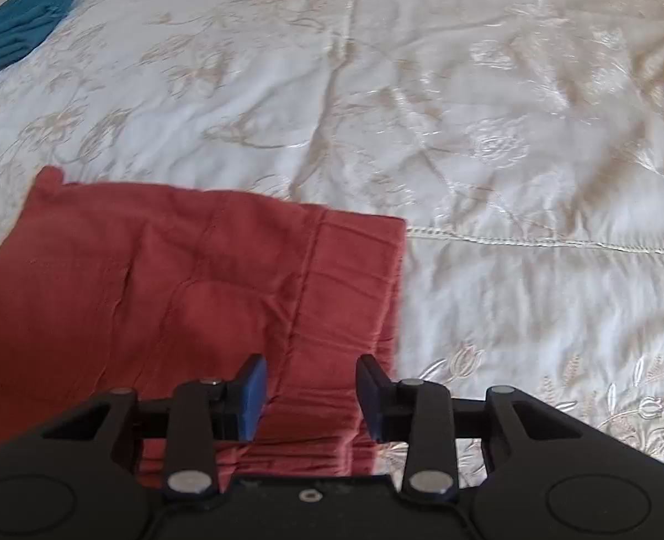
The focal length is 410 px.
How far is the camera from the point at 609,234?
0.237 metres

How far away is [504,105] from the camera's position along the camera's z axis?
0.301m

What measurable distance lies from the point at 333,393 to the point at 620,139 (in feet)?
1.025

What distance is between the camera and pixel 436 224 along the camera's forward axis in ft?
0.823

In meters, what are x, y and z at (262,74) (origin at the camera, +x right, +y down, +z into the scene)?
(-0.060, -0.171, 0.330)

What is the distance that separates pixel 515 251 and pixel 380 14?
295mm

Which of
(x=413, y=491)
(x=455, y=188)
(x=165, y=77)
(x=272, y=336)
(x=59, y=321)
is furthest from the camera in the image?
(x=165, y=77)

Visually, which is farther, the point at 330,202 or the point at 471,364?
the point at 330,202

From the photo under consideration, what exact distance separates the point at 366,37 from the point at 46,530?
41.2cm

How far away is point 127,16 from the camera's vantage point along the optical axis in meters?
0.432

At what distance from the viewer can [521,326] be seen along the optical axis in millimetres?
215

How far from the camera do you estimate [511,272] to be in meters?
0.231

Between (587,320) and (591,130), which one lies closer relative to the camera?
(587,320)

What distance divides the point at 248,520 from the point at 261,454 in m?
0.133

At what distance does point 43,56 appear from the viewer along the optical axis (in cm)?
42.2

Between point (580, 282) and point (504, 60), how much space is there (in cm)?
23.4

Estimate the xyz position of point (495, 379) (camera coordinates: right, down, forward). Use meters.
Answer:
(0.088, 0.059, 0.203)

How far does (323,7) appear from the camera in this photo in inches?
15.08

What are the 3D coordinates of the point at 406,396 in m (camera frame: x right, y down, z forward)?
(0.018, 0.030, 0.096)

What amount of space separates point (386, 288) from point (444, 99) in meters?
0.192

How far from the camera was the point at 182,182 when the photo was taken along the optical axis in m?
0.280

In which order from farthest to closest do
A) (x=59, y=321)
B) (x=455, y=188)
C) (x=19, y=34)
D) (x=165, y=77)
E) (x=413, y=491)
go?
1. (x=19, y=34)
2. (x=165, y=77)
3. (x=455, y=188)
4. (x=59, y=321)
5. (x=413, y=491)

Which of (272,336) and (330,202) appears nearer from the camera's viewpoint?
(272,336)
